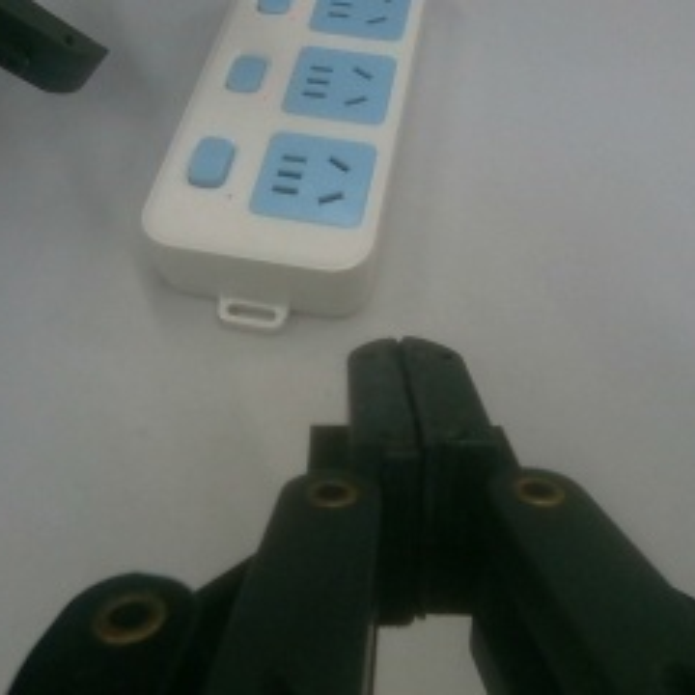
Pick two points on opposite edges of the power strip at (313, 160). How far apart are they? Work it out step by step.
True span ≈ 6.9 cm
Opposite edges: (177, 136), (388, 174)
Apparent span = √((388 - 177)² + (174 - 136)²) = 214 px
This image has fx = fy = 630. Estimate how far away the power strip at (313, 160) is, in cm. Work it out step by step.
Depth = focal length · true span / apparent span = 630 · 6.9 / 214 = 20.3 cm
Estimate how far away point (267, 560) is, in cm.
6.1
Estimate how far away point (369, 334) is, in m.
0.20
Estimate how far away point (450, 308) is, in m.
0.21
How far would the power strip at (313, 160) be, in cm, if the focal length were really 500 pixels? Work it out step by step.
Depth = focal length · true span / apparent span = 500 · 6.9 / 214 = 16.1 cm
